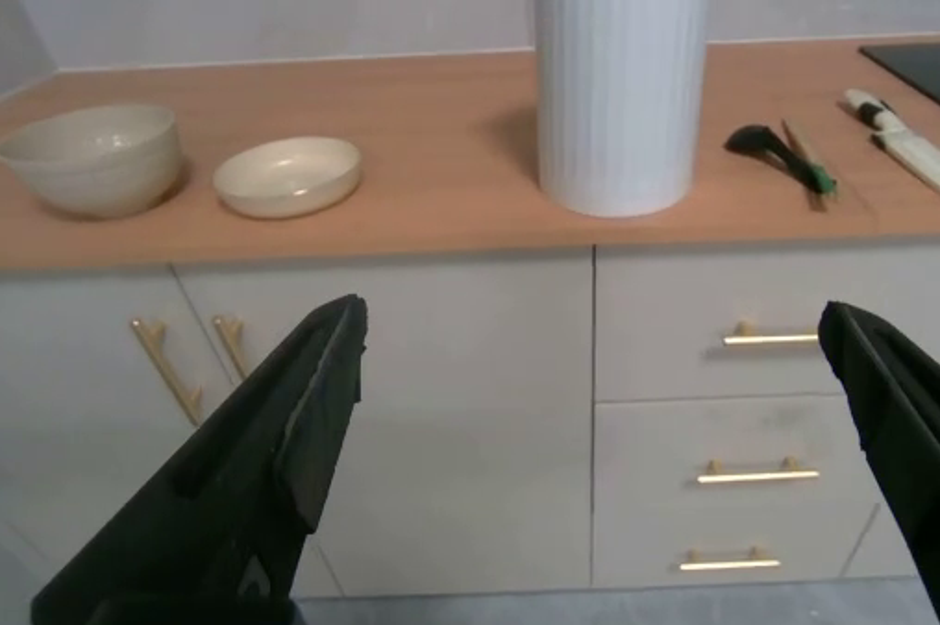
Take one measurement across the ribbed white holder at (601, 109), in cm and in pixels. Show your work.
True size ≈ 12.0 cm
Edge pixels: (539, 109), (698, 109)
Size in pixels = 698 − 539 = 159 px
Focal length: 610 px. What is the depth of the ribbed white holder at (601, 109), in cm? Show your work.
Distance from the camera = focal length × true size ÷ size in pixels = 610 × 12.0 ÷ 159 = 46.0 cm
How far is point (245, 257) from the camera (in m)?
0.484
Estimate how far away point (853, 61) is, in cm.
80.0
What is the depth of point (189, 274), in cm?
51.1
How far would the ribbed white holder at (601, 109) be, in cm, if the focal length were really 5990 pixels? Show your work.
Distance from the camera = focal length × true size ÷ size in pixels = 5990 × 12.0 ÷ 159 = 452.1 cm
